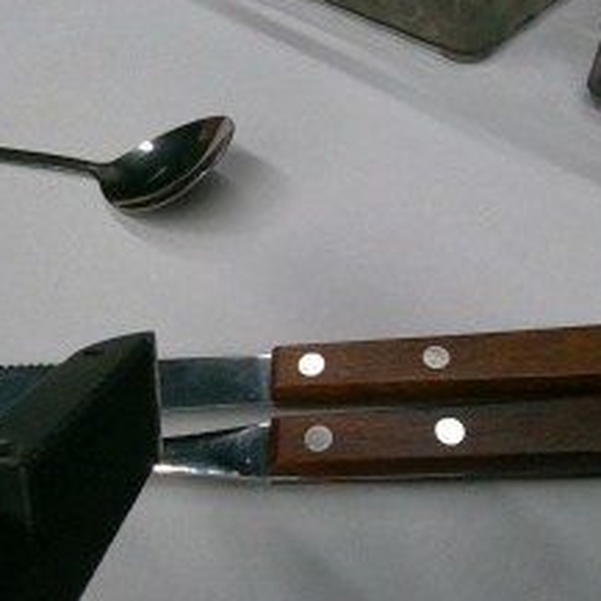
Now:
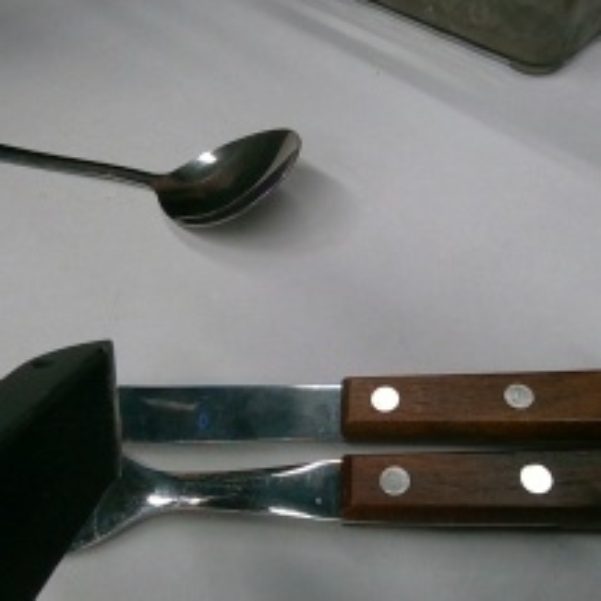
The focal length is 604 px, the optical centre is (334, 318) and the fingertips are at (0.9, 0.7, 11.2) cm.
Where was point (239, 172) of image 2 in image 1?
[177, 158]
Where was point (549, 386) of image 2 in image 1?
[465, 347]
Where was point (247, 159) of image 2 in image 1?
[185, 146]
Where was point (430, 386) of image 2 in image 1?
[353, 351]
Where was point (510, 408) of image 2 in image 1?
[428, 368]
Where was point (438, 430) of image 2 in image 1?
[361, 391]
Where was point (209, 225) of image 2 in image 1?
[147, 209]
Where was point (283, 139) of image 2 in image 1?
[219, 126]
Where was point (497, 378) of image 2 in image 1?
[416, 341]
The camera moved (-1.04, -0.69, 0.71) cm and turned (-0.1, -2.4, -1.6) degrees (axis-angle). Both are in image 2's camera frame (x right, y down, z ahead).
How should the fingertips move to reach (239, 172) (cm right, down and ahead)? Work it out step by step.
Match in image 1: (177, 158)
Lens distortion: small
Without the rotation = (177, 158) rotated by (0.1, 2.4, 1.6) degrees = (208, 155)
Shift in x = 208 - 239 = -31 px
Pixels from centre = 208 - 334 = -126 px
Depth = (focal length × move right - pixels from centre × move ahead) / shift = (604 × (-1.04) - (-126) × 0.71) / (-31) = (-628.16 - (-89.46)) / (-31) = -538.7 / (-31) = 17.4 cm
Right of the camera = (x - centre x) × depth / focal length = (239 - 334) × 17.4 / 604 = -2.7 cm
Down from the camera = (y - centre y) × depth / focal length = (172 - 318) × 17.4 / 604 = -4.2 cm
Offset = (right, down, depth) - fingertips = (-2.7, -4.2, 17.4) - (0.9, 0.7, 11.2) = (-3.6, -4.9, 6.2) cm
If I closed now, would that point be between the fingertips? no
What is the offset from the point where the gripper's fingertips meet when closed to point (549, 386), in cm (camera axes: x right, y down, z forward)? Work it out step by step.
Match in image 1: (465, 347)
Lens distortion: small
Without the rotation = (465, 347) rotated by (0.1, 2.4, 1.6) degrees = (491, 350)
Shift in x = 491 - 549 = -58 px
Pixels from centre = 491 - 334 = 157 px
Depth = (focal length × move right - pixels from centre × move ahead) / shift = (604 × (-1.04) - 157 × 0.71) / (-58) = (-628.16 - 111.47) / (-58) = -739.63 / (-58) = 12.8 cm
Right of the camera = (x - centre x) × depth / focal length = (549 - 334) × 12.8 / 604 = 4.6 cm
Down from the camera = (y - centre y) × depth / focal length = (386 - 318) × 12.8 / 604 = 1.4 cm
Offset = (right, down, depth) - fingertips = (4.6, 1.4, 12.8) - (0.9, 0.7, 11.2) = (3.7, 0.7, 1.6) cm
If I closed now, would that point be between the fingertips? maybe
